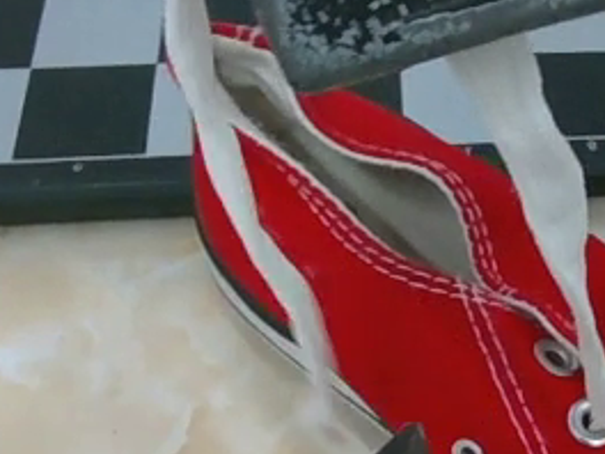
**Tell me the distance from the camera to point <90, 445>.**
approximately 26.4cm

**How far off is point <33, 452> from whoever took this picture?**
approximately 26.5cm

**When you look at this picture and think about how far things are from the camera, which would you say is nearer, point <246, 388> or point <99, 58>?**
point <246, 388>

**Camera distance of point <147, 276>?**
approximately 29.5cm

**What's the distance from my viewpoint to point <67, 361>?**
approximately 28.1cm

**What distance separates point <200, 432> from the camera?**
approximately 26.2cm

**I'd like to know the distance between point <200, 432> and point <147, 276>.**
approximately 5.3cm

